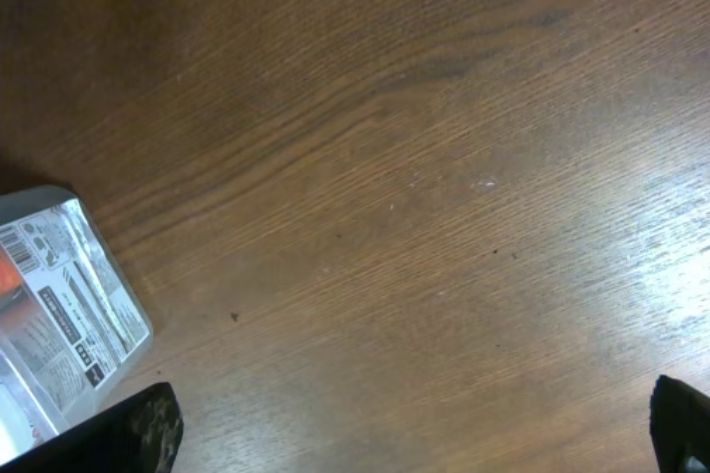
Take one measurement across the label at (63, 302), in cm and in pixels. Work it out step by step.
Real span: about 8.9 cm
Edges: (17, 219), (106, 379)
Span in the image = sqrt((106 - 17)^2 + (379 - 219)^2) = 183 px
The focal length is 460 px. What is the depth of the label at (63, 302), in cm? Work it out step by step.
Distance from the camera = focal length * real span / span in the image = 460 * 8.9 / 183 = 22.4 cm
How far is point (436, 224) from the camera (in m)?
0.262
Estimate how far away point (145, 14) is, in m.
0.229
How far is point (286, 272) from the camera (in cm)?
27.6
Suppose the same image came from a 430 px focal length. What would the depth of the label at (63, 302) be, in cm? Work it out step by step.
Distance from the camera = focal length * real span / span in the image = 430 * 8.9 / 183 = 20.9 cm
